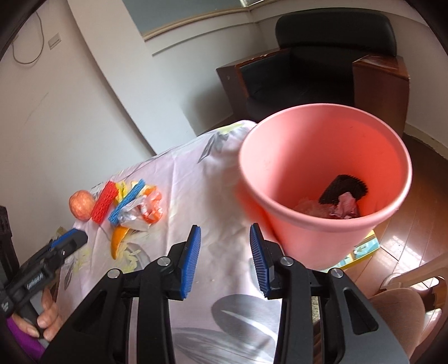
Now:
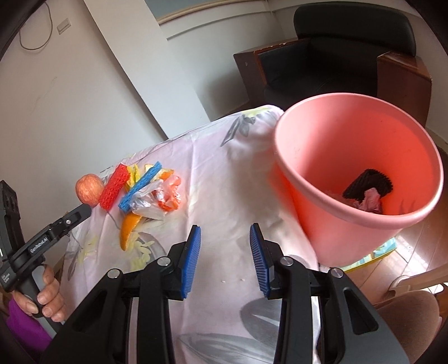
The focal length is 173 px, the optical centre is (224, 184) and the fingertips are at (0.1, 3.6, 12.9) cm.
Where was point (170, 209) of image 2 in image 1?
[153, 221]
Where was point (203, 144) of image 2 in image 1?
[183, 161]
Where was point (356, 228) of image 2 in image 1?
[323, 234]
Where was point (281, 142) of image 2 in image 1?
[246, 159]
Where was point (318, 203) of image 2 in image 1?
[279, 216]
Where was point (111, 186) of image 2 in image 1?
[102, 201]
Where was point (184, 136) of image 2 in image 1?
[166, 154]
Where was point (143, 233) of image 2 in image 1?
[131, 243]
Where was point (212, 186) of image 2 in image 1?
[189, 200]
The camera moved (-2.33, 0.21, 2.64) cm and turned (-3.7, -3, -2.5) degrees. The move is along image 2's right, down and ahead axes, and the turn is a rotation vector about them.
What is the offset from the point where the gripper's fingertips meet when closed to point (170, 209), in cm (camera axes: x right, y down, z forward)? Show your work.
In image 1: (153, 221)
Lens distortion: small
With the camera's turn undone = (153, 221) rotated by (3.7, 3, 2.5) degrees = (163, 206)
Disparity in x = 163 − 170 = -7 px, too small to triangulate
Depth ≈ 21.7 cm
Right of the camera ≈ -7.2 cm
Down from the camera ≈ 3.2 cm
Offset = (right, down, depth) − fingertips = (-7.2, 3.2, 21.7) − (0.1, 3.6, 12.9) = (-7.3, -0.4, 8.8) cm
Would the fingertips close on that exact spot? no
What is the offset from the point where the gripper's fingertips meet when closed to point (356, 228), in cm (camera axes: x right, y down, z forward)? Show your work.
In image 1: (323, 234)
Lens distortion: too large to triangulate
Depth ≈ 11.0 cm
Right of the camera ≈ 11.0 cm
Down from the camera ≈ 3.6 cm
Offset = (right, down, depth) − fingertips = (11.0, 3.6, 11.0) − (0.1, 3.6, 12.9) = (10.9, 0.0, -1.9) cm
Would the fingertips close on that exact spot? no
